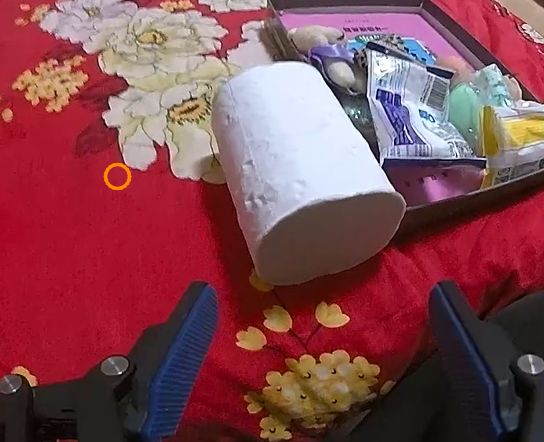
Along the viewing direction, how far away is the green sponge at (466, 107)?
around 26 cm
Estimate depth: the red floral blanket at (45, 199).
around 27 cm
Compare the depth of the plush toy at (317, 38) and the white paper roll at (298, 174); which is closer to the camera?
the white paper roll
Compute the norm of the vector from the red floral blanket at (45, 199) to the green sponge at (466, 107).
around 33 cm
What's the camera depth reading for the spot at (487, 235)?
around 25 cm
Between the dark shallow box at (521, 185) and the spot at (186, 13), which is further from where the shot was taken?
the spot at (186, 13)
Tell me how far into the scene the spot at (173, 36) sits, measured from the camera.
around 39 cm
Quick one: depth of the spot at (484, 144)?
around 25 cm
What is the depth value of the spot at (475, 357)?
around 8 cm
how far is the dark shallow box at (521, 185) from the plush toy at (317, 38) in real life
around 21 cm
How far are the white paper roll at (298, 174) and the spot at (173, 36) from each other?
around 30 cm
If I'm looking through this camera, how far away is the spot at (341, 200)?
around 19 cm
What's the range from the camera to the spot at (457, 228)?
around 26 cm
